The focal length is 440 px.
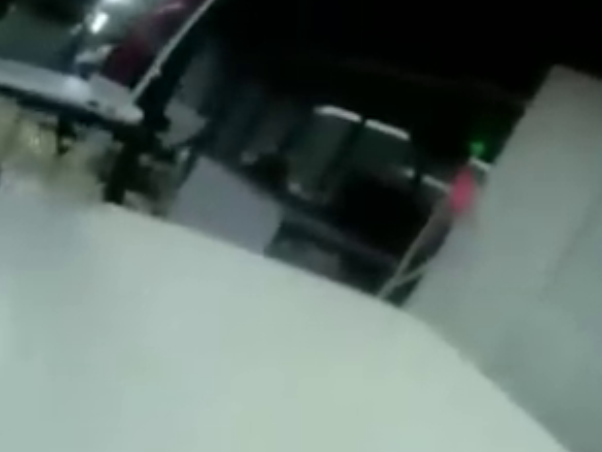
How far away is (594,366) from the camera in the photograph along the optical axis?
1.937m

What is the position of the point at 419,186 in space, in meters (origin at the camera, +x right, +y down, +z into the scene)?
(0.908, -0.332, 3.325)

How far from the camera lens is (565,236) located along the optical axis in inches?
85.92

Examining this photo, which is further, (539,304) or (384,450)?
(539,304)

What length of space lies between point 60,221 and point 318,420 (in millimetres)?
339

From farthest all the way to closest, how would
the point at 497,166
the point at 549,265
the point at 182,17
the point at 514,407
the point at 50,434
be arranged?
1. the point at 497,166
2. the point at 549,265
3. the point at 514,407
4. the point at 182,17
5. the point at 50,434

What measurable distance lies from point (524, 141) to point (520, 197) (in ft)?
1.314

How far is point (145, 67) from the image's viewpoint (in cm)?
50.3

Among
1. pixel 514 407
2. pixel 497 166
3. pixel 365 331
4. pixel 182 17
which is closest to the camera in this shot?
pixel 182 17

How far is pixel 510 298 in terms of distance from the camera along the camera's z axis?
227.7 cm

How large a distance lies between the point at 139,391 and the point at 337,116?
384.0cm

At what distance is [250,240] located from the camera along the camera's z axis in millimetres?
2238

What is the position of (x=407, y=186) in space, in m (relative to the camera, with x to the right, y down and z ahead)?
(0.826, -0.333, 3.396)

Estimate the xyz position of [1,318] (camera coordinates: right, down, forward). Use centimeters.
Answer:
(-18.8, 4.5, 22.4)

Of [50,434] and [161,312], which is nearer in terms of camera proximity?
[50,434]

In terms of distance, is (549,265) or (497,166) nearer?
(549,265)

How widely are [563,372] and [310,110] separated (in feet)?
10.077

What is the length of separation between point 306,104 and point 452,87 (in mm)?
1386

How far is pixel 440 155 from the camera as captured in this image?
128.52 inches

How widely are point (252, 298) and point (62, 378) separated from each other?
31.9 centimetres

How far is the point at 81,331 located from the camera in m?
0.263

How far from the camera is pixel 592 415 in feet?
5.995

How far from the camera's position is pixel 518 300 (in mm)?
2243
